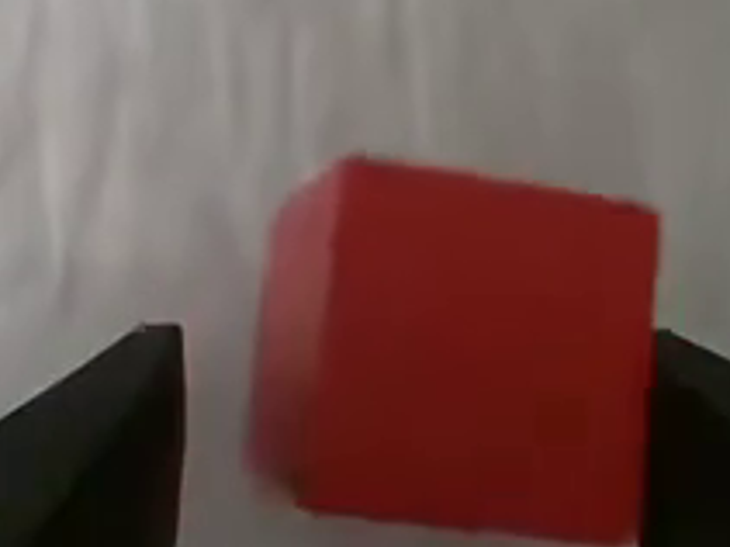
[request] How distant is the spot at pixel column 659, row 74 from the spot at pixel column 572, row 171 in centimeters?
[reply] 1.8 centimeters.
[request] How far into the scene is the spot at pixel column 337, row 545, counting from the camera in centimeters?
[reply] 12.6 centimeters.
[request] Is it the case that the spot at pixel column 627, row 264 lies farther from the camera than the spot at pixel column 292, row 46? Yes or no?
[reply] No.
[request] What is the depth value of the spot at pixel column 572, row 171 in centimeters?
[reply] 13.8 centimeters.
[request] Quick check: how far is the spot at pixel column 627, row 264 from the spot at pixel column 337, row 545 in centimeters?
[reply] 4.9 centimeters.
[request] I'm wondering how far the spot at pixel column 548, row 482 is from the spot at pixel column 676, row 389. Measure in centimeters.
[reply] 1.3 centimeters.
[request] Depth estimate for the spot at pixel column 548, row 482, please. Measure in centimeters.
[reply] 9.4 centimeters.
